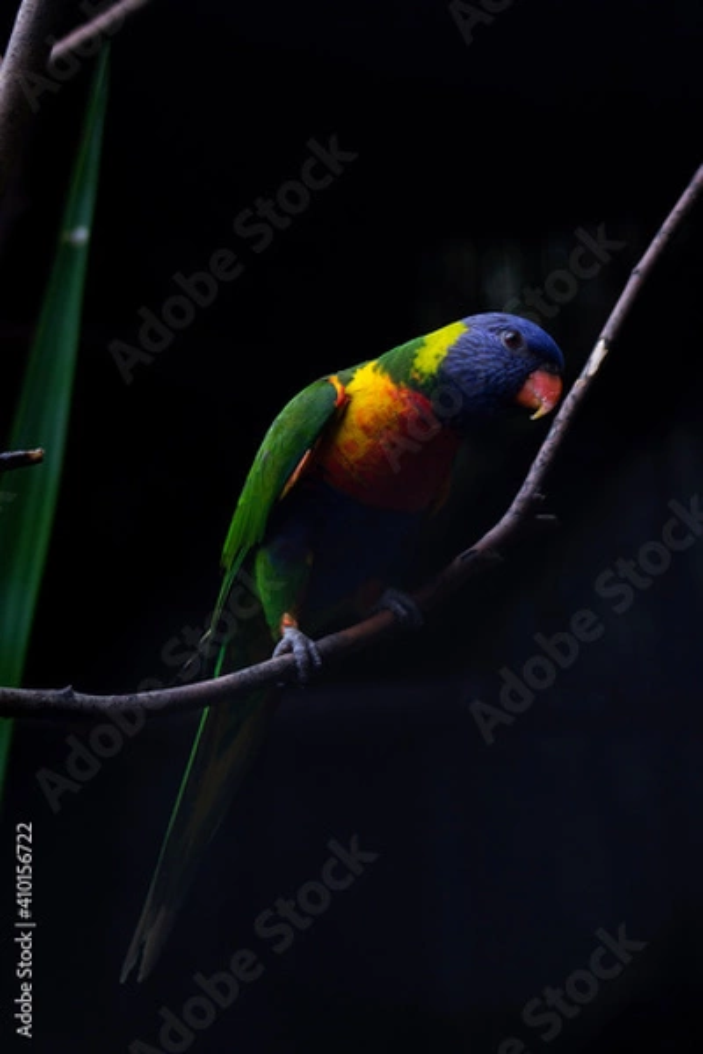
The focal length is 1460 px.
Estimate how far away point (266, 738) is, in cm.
52.3
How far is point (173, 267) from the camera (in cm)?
54.0
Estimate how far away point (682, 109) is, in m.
0.589
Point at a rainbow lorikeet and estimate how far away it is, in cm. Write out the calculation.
Pixel: (334, 540)
Endpoints: (123, 977), (487, 313)
Size in the image = √((487 - 123)² + (977 - 313)²) = 757 px
Actual size ≈ 27.0 cm
Distance from the camera = focal length × actual size / size in the image = 1460 × 27.0 / 757 = 52.1 cm
